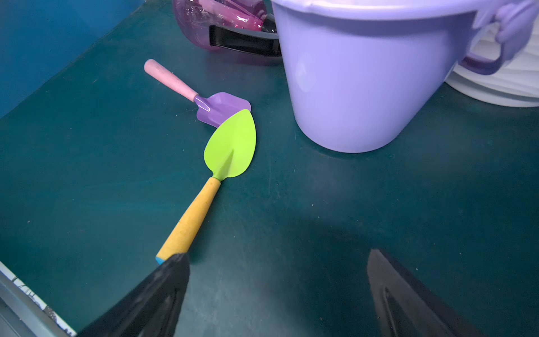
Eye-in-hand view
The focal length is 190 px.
Distance and direction, both horizontal and vertical, from the gripper's aim to the pink handle at (154, 68)? [m]
=> 0.207 to the left; 0.076 up
how much do i slide the jaws over and up or down so they're lined up on the purple shovel at (217, 107)
[m]
=> 0.098 to the left; 0.019 up
distance gripper fingertips→the lime-green shovel at (229, 151)? [m] Leave out the unit.
=> 0.210
How far should I advance the hand so its fingertips are level with the pink handle at (154, 68)? [m] Leave out the unit.
=> 0.297
